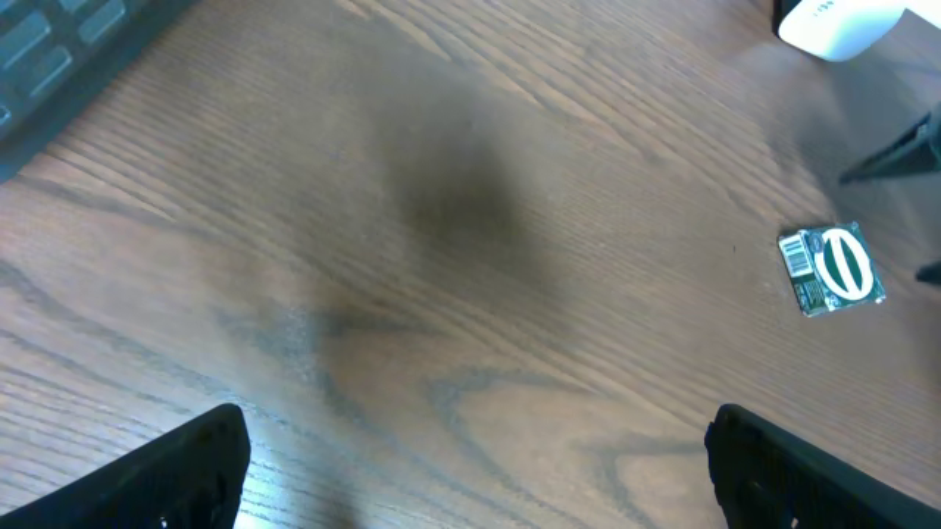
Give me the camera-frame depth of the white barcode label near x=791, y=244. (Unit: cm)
37.9
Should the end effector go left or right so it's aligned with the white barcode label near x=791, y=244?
right
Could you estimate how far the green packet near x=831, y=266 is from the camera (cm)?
37.3
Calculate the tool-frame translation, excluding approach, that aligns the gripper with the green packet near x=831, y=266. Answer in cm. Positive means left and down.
[-28.1, 9.3]
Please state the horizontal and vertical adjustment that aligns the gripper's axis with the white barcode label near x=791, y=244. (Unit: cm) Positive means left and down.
[-25.3, 8.0]
